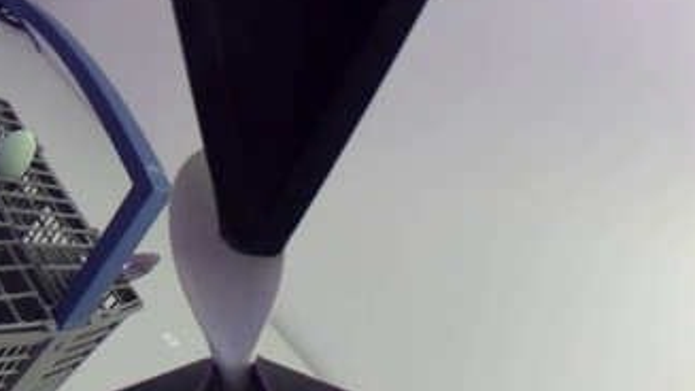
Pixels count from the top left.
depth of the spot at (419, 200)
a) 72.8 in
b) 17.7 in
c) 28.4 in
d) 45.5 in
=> c
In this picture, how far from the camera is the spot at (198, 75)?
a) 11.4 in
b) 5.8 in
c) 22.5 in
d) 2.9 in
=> d
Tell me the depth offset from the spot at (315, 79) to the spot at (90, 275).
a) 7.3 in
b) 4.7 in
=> b
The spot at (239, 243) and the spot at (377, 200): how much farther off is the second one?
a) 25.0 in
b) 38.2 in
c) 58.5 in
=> a
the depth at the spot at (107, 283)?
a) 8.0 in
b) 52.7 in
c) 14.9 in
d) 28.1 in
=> a
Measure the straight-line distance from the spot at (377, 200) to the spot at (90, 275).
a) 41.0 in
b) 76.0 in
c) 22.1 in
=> c
